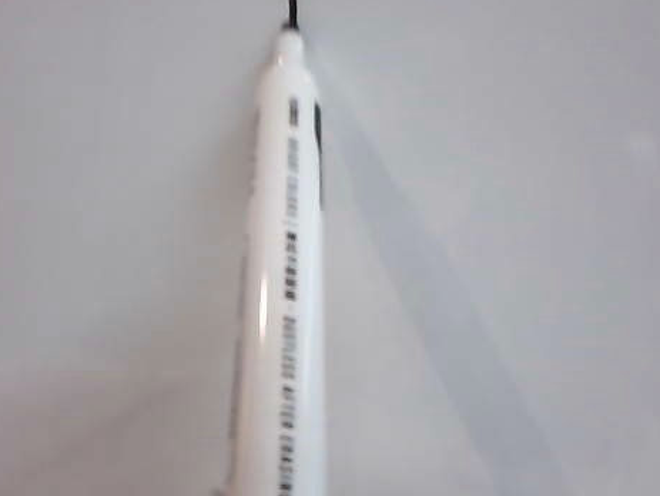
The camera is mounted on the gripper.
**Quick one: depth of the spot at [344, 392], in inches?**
6.7 inches

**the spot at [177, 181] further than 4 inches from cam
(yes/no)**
yes

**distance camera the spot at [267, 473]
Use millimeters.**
95 millimeters

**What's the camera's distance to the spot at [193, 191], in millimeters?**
181 millimeters

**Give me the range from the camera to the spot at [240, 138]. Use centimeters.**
17.6 centimeters

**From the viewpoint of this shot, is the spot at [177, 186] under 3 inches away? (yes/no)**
no

